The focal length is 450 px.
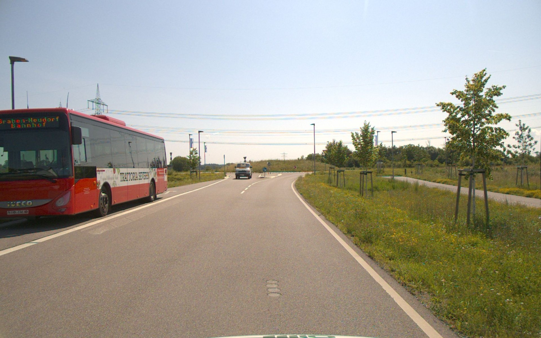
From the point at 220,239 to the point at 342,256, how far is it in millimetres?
2938

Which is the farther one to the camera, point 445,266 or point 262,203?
point 262,203

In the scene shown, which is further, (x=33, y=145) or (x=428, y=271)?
(x=33, y=145)

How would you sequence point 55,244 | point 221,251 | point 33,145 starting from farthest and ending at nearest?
point 33,145 → point 55,244 → point 221,251

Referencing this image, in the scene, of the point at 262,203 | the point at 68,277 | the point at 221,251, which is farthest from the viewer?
the point at 262,203

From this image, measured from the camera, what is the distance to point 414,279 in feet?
20.3

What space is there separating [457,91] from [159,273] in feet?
33.6

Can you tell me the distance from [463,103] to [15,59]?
560 inches

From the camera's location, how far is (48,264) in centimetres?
709

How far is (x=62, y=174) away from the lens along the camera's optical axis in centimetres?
1169

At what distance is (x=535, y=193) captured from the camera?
29.2 m

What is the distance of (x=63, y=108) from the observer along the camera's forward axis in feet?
39.1

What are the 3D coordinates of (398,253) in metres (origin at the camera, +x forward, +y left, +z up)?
(7.86, -2.14, -1.44)

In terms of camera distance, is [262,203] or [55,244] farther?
[262,203]

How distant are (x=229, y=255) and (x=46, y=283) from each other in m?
2.88

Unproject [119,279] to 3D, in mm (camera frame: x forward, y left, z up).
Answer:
(6147, 2094, -1455)

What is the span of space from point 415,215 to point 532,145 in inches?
1079

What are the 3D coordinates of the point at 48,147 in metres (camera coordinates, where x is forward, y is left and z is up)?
(11.73, 5.84, 0.47)

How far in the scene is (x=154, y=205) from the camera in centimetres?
1808

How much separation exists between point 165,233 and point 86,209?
3.71m

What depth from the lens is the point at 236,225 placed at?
1176 cm

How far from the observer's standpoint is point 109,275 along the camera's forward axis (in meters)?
6.37

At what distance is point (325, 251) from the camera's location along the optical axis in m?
8.28
